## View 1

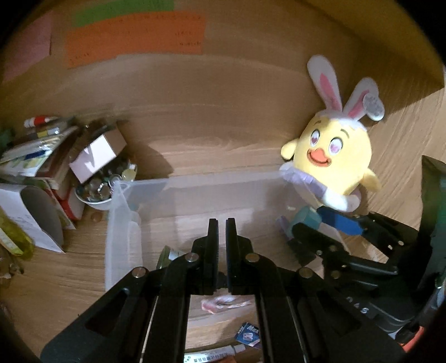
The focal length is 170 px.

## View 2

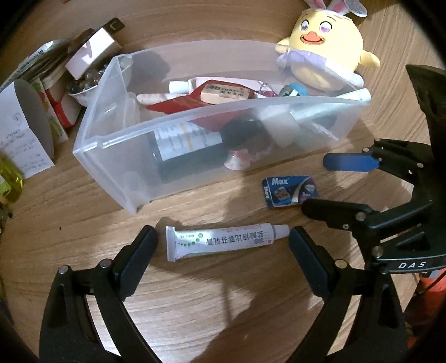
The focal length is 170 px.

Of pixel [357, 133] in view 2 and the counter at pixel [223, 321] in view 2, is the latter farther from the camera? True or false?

false

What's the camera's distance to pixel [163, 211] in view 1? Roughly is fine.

23cm

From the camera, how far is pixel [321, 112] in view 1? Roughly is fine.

26cm

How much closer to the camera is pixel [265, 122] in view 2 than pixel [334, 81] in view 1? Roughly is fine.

12cm

